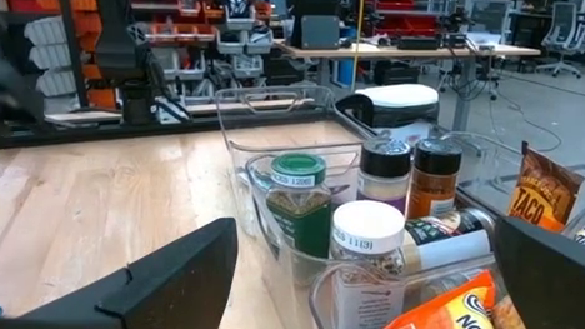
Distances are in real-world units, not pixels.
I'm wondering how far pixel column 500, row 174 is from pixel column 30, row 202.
256 centimeters
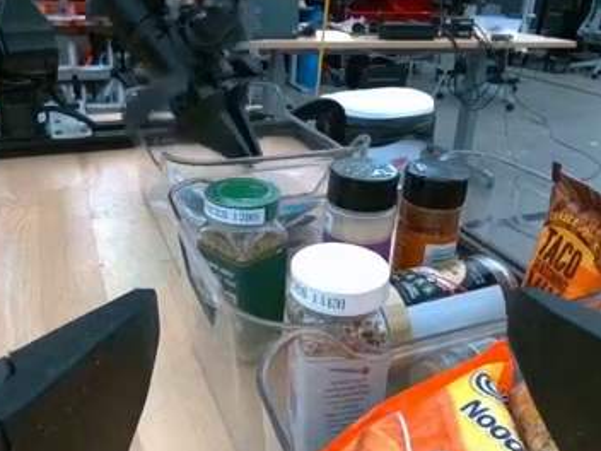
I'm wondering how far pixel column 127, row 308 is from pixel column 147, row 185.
54 centimeters
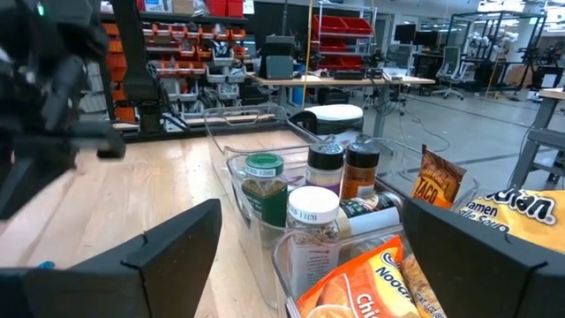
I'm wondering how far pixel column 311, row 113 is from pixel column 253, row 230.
61 centimeters
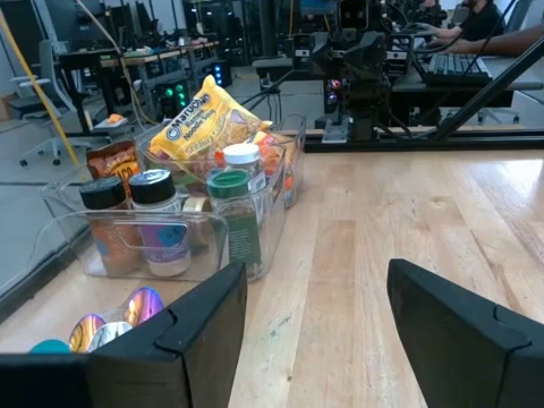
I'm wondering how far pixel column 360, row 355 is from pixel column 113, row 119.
438 centimeters
